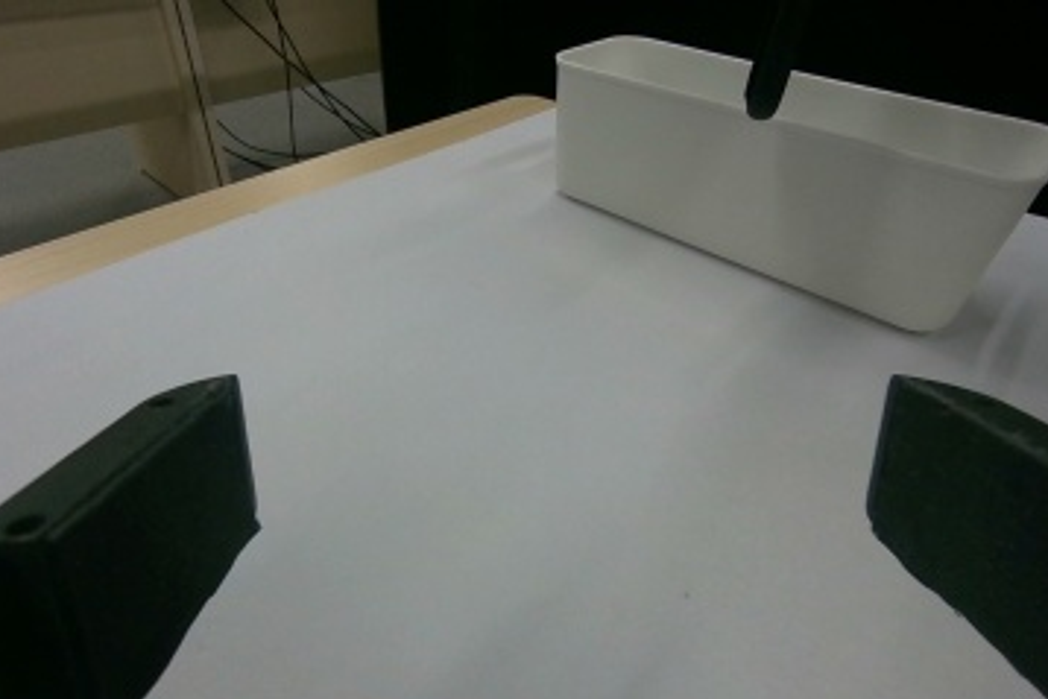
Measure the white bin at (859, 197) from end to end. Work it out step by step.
True span ≈ 25.8 cm
Edges: (558, 136), (1007, 233)
Apparent span = sqrt((1007 - 558)^2 + (233 - 136)^2) = 459 px
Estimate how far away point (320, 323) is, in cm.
33.4
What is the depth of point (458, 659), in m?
0.199
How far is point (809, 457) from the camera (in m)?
0.276
